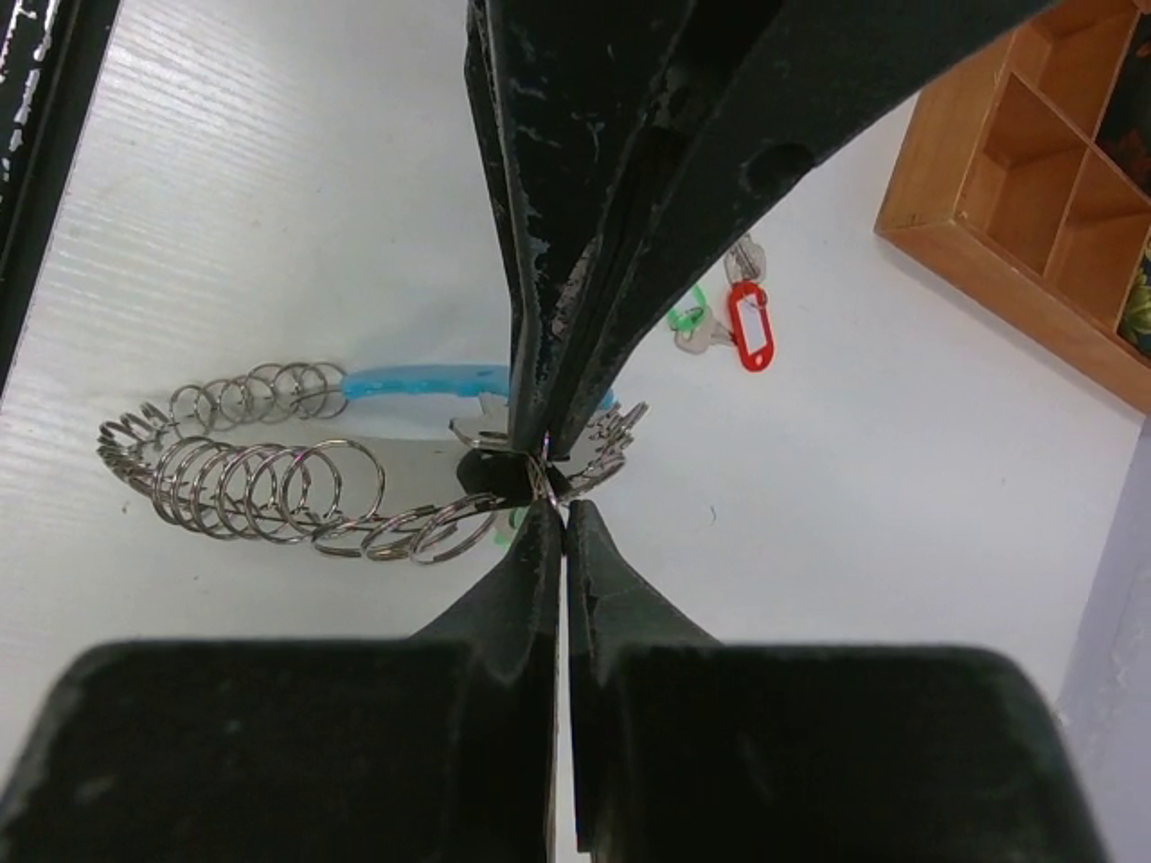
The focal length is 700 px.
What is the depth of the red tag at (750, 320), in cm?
36.9
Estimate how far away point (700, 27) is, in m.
0.070
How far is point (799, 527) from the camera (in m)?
0.402
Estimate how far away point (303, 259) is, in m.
0.268
